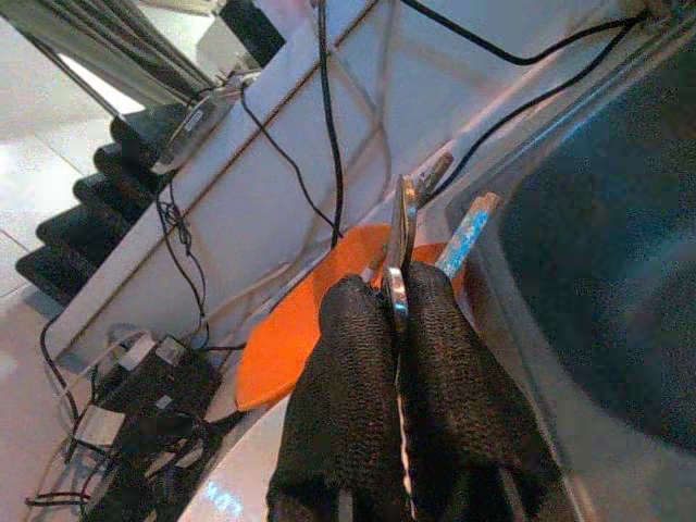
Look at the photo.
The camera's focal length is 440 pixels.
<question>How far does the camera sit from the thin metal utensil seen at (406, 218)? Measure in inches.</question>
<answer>4.1 inches</answer>
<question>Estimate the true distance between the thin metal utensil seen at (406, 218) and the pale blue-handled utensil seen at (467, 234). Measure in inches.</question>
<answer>1.3 inches</answer>
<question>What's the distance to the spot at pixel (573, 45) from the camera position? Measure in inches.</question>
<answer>16.8 inches</answer>
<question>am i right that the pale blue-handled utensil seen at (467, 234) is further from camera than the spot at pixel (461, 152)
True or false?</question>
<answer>False</answer>
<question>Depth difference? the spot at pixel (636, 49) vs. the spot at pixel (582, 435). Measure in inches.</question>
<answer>8.3 inches</answer>
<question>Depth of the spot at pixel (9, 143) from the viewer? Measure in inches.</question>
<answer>34.7 inches</answer>
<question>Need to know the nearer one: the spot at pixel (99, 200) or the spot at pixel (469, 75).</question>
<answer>The spot at pixel (469, 75)</answer>
